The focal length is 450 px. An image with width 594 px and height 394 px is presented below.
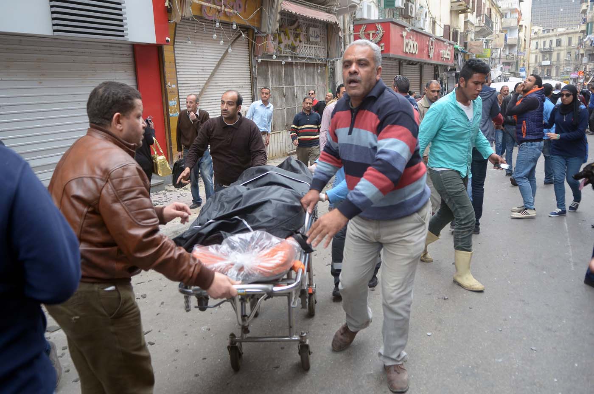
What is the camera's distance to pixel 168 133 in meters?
9.67

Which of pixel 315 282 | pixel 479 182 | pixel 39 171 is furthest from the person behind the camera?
pixel 39 171

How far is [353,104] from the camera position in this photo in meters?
2.81

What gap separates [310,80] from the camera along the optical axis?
50.3 feet

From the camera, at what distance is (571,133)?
6.66m

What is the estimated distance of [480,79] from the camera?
14.0 ft

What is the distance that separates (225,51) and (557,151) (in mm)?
7814

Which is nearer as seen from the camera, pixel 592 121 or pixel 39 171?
pixel 39 171

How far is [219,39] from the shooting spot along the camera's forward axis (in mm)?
11102

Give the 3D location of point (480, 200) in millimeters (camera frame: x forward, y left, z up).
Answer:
(6031, -2442, -48)

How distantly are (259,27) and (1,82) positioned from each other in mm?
6938

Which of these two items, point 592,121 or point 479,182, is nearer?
point 479,182

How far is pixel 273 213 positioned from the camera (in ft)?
9.64

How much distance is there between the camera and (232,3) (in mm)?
11062

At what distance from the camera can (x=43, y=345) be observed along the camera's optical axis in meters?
1.38

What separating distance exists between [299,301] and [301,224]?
1513 mm

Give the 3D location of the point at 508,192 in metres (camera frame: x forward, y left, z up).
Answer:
(8.62, -4.03, 0.08)

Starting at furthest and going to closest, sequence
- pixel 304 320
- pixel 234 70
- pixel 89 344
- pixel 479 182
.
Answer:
pixel 234 70 → pixel 479 182 → pixel 304 320 → pixel 89 344

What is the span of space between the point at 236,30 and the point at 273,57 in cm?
159

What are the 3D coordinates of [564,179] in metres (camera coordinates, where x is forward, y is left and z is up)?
(6.78, -4.00, 0.26)

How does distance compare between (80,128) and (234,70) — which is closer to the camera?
(80,128)

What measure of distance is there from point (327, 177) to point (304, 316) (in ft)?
4.68

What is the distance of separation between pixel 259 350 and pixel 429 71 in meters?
28.2
